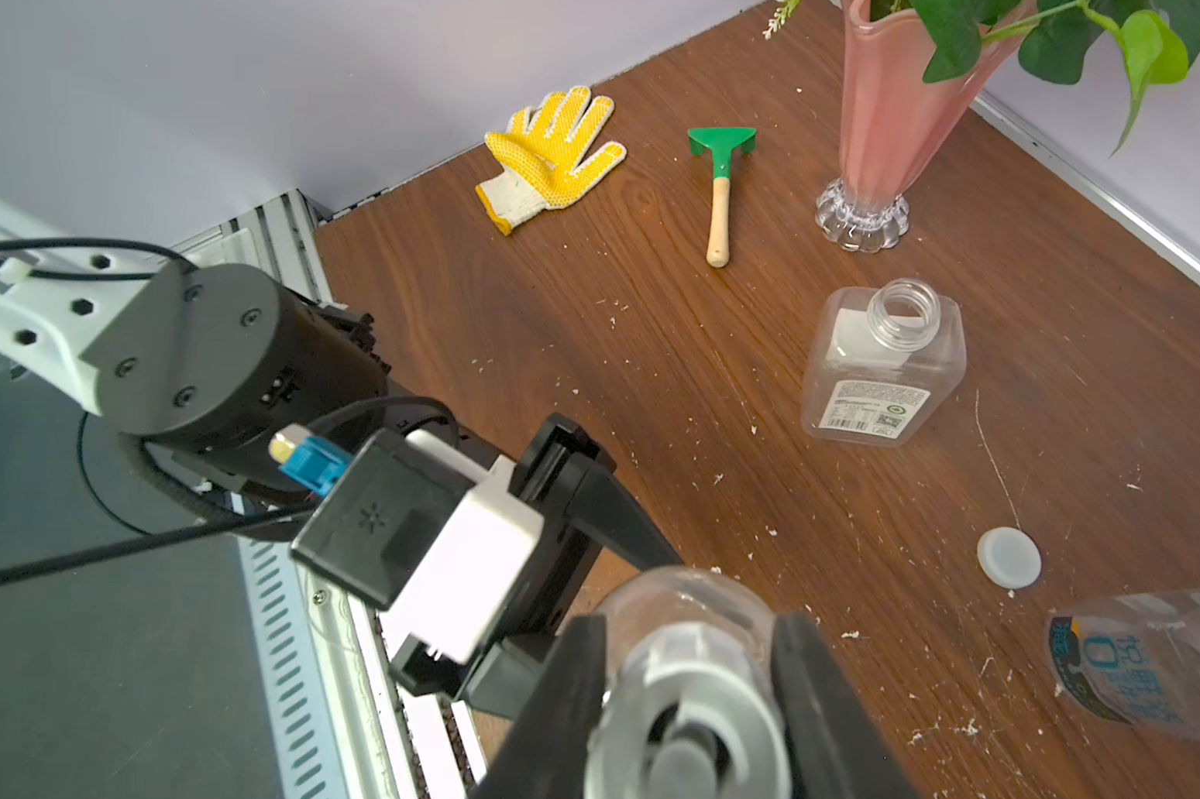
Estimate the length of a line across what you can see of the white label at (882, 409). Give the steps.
True size ≈ 6.2 cm
Opposite edges: (828, 402), (914, 414)
Apparent size = √((914 − 828)² + (414 − 402)²) = 87 px
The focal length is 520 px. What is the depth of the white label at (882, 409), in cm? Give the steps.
Depth = focal length × true size / apparent size = 520 × 6.2 / 87 = 37.1 cm
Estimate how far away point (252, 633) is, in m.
0.407
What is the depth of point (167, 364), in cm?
16.8
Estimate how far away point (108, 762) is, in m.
0.374
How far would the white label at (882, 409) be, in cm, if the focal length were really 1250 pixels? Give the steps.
Depth = focal length × true size / apparent size = 1250 × 6.2 / 87 = 89.1 cm
